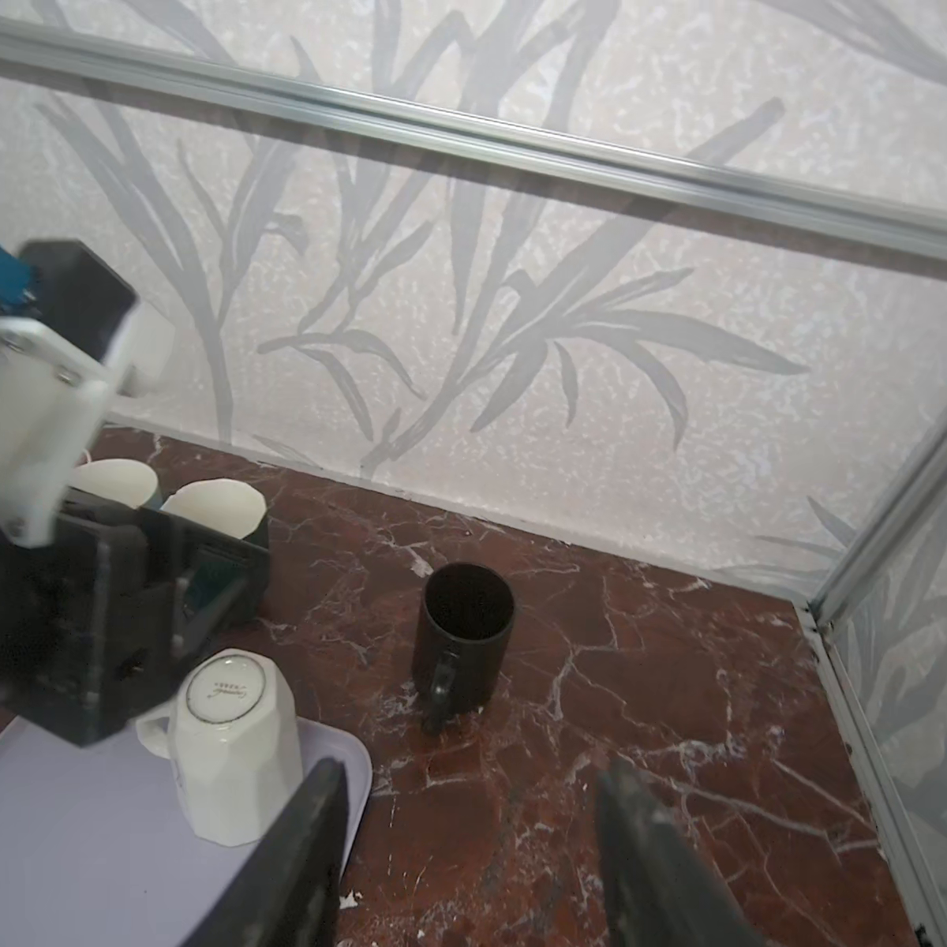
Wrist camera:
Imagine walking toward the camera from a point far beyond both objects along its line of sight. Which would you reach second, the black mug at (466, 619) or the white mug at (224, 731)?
the white mug

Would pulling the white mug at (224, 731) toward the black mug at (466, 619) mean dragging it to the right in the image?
yes

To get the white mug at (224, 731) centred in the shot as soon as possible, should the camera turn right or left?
left

